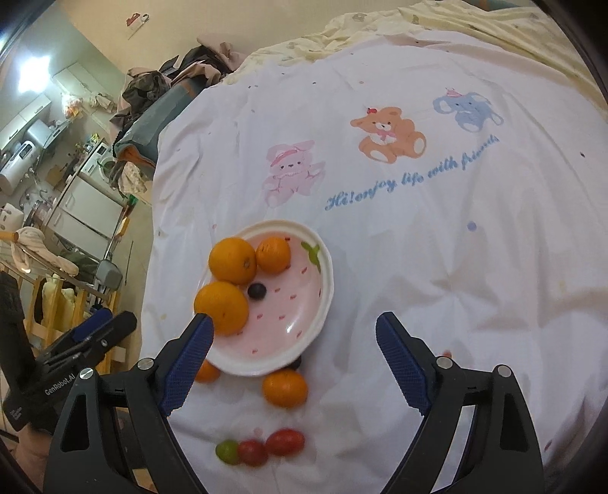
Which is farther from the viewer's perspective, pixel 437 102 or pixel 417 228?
pixel 437 102

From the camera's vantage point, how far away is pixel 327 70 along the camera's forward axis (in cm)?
48.5

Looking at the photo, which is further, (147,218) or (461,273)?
(147,218)

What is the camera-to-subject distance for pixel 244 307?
0.260 m

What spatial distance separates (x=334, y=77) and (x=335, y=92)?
0.088m

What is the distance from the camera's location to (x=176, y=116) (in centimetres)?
58.9

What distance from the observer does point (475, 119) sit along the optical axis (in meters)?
0.231

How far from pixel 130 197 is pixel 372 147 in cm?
281.1

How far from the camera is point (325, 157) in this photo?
1.100 feet

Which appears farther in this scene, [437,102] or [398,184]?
[437,102]

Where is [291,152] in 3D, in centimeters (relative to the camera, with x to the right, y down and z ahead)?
(-0.6, -17.3, 38.0)

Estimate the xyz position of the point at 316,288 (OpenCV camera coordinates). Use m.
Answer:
(0.023, 0.038, 0.249)

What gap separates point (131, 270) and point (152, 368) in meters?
1.871

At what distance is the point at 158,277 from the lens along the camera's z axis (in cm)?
35.1

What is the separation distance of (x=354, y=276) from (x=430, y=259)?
0.266ft

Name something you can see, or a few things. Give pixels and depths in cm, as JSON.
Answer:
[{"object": "dark berry", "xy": [257, 292], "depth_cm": 27.8}, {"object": "pink plate", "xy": [300, 323], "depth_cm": 24.0}, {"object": "small mandarin", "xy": [273, 255], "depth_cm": 27.3}]

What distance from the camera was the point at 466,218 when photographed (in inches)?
7.82

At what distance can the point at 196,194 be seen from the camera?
430mm
